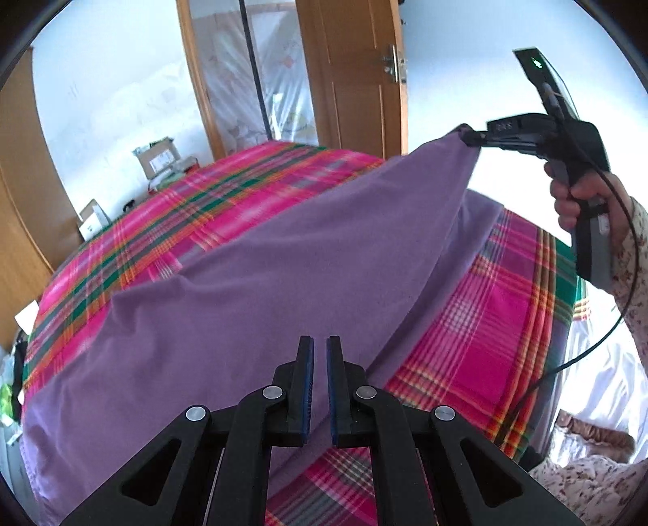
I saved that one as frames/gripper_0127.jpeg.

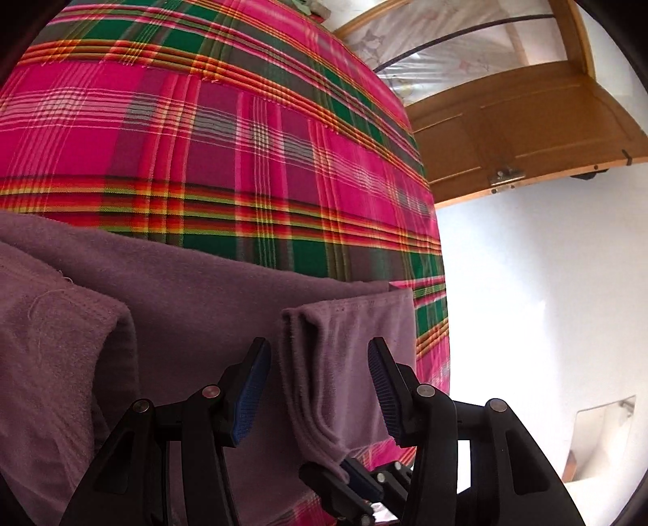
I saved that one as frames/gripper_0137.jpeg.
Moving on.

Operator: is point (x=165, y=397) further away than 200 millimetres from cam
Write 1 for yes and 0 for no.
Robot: 0
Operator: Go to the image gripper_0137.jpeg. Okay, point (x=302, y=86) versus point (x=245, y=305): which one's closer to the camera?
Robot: Point (x=245, y=305).
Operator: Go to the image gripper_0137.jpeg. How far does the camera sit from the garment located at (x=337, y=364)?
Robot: 140 millimetres.
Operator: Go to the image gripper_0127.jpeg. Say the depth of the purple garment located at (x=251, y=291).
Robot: 198 millimetres.
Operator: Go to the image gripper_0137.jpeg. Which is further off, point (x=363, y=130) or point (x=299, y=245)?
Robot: Point (x=363, y=130).
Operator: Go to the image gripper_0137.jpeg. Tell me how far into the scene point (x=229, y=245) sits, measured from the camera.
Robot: 138 millimetres.
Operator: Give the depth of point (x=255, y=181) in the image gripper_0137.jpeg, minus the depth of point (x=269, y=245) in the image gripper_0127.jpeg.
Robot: -69 millimetres.
